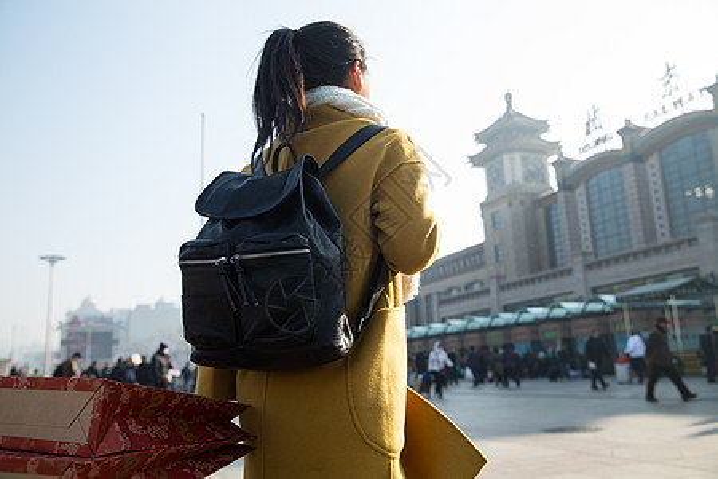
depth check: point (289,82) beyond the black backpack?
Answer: yes
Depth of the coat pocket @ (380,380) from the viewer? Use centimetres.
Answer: 155
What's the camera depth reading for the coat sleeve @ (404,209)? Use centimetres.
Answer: 160
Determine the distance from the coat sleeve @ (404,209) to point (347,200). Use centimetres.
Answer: 11
